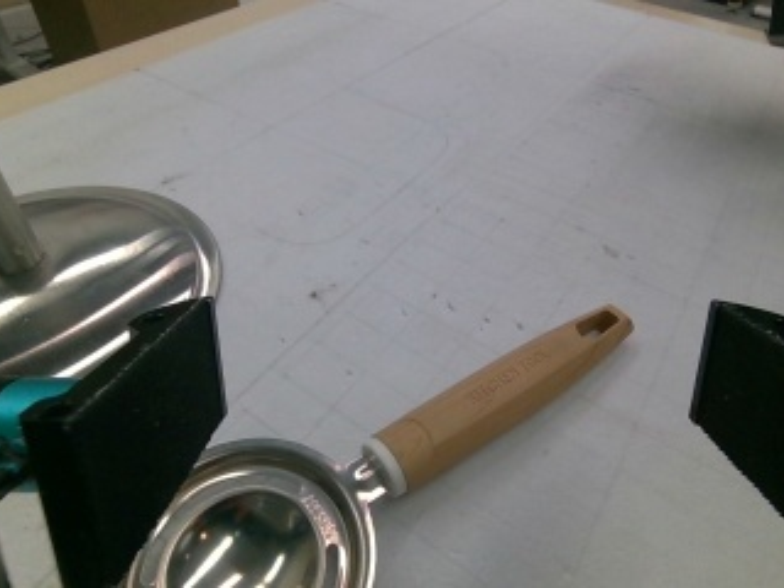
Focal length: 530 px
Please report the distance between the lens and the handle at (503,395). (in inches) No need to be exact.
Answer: 7 inches
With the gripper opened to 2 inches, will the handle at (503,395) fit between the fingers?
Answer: yes
